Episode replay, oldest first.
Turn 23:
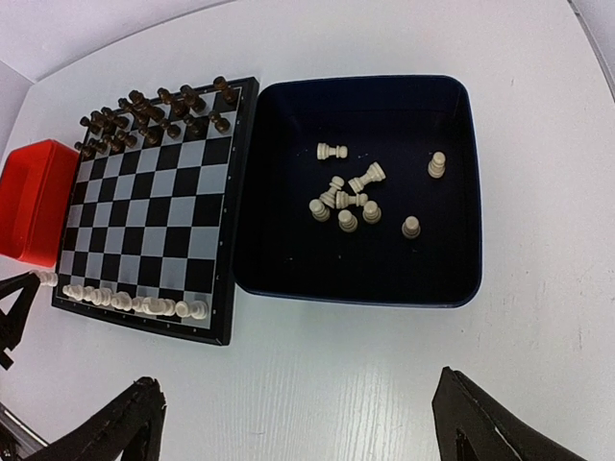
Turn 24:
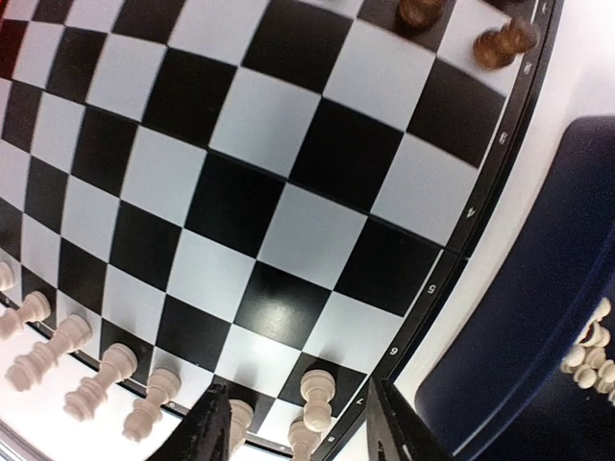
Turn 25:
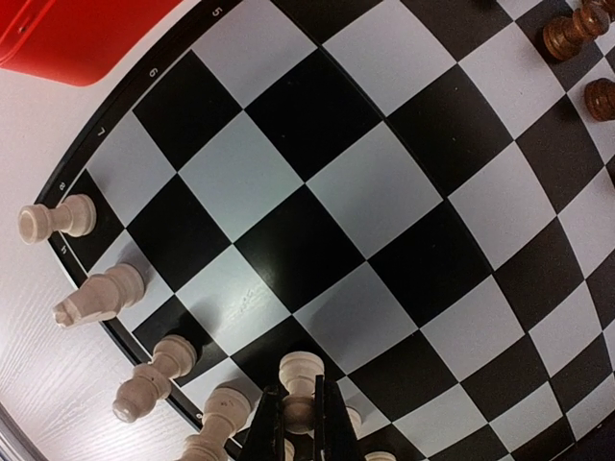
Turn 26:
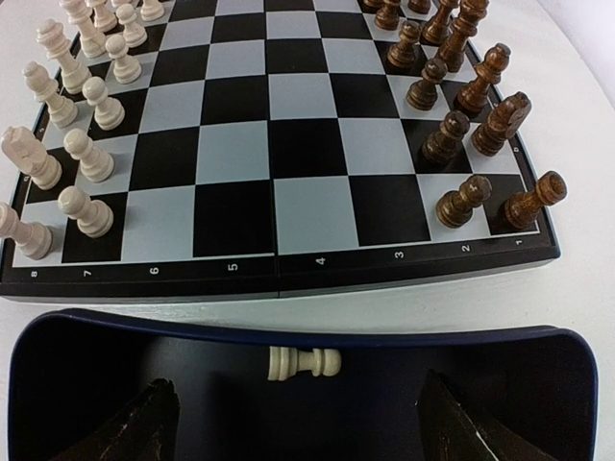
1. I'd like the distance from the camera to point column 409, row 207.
Around 13.5cm.
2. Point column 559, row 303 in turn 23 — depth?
Around 22.0cm.
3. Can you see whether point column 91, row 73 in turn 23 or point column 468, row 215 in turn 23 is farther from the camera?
Point column 91, row 73 in turn 23.
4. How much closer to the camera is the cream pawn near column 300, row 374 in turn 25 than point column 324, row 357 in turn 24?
3.1cm.
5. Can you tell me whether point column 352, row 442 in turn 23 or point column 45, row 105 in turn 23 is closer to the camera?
Point column 352, row 442 in turn 23.
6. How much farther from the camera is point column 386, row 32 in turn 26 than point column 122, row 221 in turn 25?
6.3cm.
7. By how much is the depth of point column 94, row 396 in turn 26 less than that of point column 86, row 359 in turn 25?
5.0cm.
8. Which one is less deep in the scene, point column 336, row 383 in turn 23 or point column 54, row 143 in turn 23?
Point column 336, row 383 in turn 23.
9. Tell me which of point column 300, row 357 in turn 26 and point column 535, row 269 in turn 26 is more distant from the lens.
Point column 535, row 269 in turn 26.
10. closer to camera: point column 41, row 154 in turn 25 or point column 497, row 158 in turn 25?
Point column 497, row 158 in turn 25.
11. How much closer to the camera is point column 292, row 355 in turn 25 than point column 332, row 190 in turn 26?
2.5cm.
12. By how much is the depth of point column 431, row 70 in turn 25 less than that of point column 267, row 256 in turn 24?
3.3cm.
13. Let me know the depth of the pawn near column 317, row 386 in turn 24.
Around 12.8cm.
